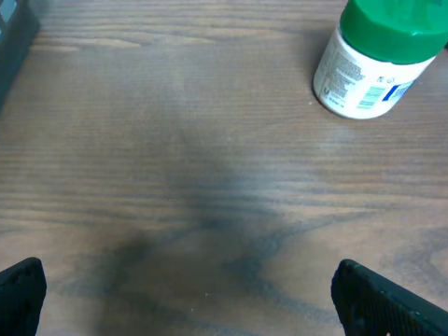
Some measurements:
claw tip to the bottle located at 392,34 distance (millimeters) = 187
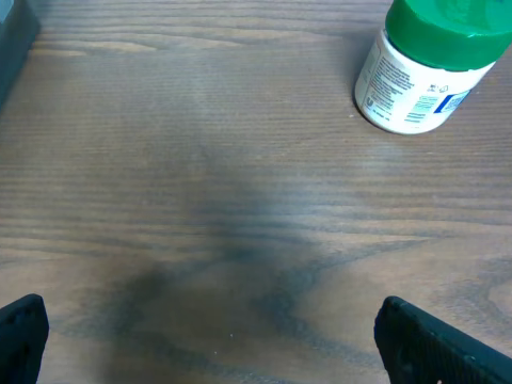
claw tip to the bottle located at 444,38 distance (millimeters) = 187
